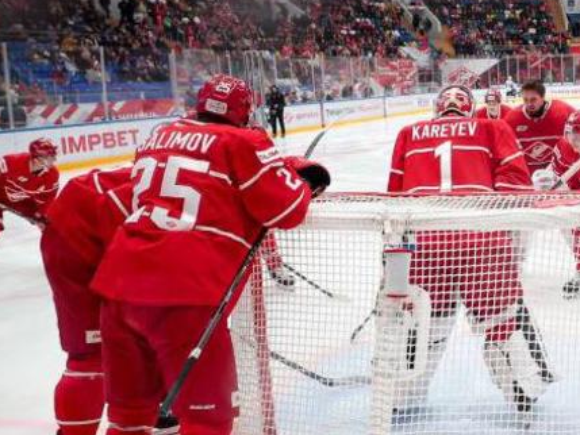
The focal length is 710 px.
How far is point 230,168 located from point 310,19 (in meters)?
27.8

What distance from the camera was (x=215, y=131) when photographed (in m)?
2.15

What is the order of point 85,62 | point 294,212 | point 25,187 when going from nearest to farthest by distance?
point 294,212 < point 25,187 < point 85,62

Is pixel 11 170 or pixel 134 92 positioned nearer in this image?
pixel 11 170

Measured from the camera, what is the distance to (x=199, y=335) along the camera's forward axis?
2.16 metres

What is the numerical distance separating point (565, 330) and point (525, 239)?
346 mm

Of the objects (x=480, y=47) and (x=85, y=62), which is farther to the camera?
(x=480, y=47)

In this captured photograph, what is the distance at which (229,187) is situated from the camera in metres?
2.13

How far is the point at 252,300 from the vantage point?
101 inches

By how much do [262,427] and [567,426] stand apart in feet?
3.68

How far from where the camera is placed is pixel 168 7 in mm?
24570

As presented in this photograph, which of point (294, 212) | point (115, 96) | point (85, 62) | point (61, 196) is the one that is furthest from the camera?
point (85, 62)

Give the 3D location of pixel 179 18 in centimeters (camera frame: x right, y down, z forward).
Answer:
(-336, -650, 2461)

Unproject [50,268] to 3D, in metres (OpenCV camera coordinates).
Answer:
(-0.77, 0.16, 2.74)

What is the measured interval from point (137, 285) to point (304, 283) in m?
0.71

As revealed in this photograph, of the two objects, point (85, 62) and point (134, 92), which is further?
point (85, 62)

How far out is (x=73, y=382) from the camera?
9.25 ft

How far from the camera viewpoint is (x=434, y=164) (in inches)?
121

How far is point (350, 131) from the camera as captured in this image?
16.4m

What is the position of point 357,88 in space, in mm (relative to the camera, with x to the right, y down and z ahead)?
(1800, -3361, 18641)

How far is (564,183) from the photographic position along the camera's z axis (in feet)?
14.0

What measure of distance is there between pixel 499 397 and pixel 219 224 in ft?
5.20

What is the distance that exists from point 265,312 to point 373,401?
596mm
